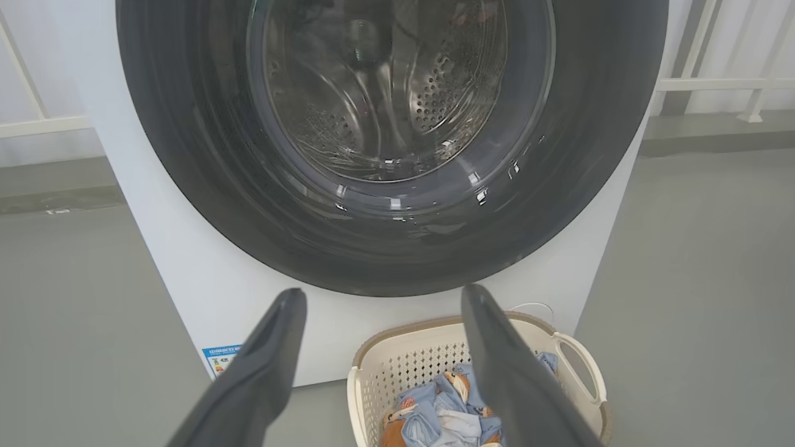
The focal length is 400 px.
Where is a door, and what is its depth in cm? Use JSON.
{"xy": [205, 150], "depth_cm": 35.8}
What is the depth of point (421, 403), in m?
0.512
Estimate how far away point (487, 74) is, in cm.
42.4
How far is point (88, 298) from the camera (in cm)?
78.4
